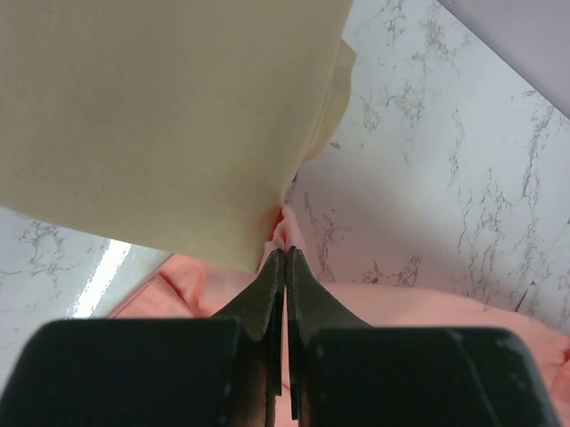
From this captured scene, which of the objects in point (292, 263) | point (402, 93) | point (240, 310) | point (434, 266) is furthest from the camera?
point (434, 266)

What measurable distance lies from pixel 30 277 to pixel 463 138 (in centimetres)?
42.9

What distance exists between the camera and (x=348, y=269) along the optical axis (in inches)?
14.01

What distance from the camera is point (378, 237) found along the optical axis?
0.358 meters

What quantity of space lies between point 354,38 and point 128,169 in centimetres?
25.4

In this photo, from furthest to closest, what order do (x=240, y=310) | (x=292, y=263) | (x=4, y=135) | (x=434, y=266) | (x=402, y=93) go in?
(x=434, y=266), (x=402, y=93), (x=4, y=135), (x=292, y=263), (x=240, y=310)

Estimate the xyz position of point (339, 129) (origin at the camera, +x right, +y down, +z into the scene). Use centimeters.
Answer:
(4.7, -8.1, 33.2)

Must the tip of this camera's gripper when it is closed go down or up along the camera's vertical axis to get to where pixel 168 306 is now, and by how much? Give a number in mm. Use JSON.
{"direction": "down", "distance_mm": 64}

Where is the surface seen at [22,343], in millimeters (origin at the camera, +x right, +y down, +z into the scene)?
(-233, 113, 301)

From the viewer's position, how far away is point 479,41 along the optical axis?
350mm

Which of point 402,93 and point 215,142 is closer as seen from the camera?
point 215,142

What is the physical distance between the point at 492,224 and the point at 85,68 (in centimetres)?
39.9

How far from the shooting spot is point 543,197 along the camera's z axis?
39.4 centimetres

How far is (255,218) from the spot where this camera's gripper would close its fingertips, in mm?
47

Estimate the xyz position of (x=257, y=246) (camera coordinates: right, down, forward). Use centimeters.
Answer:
(-1.8, 1.8, 19.5)

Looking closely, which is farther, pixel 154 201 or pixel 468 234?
pixel 468 234

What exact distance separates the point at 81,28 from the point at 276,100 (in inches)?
3.41

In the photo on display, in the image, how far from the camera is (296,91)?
0.574ft

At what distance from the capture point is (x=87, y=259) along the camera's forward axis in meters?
0.302

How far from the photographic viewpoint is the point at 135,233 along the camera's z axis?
17.3 centimetres

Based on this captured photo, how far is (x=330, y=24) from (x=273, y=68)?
3.7 centimetres

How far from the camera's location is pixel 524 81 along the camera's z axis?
14.44 inches

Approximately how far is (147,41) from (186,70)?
0.063 feet

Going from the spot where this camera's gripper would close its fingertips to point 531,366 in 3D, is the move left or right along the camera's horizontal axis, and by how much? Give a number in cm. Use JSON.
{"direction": "right", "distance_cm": 2.4}

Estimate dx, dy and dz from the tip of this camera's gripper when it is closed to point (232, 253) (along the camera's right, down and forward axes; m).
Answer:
(-0.030, 0.002, 0.043)

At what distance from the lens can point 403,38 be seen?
0.332 metres
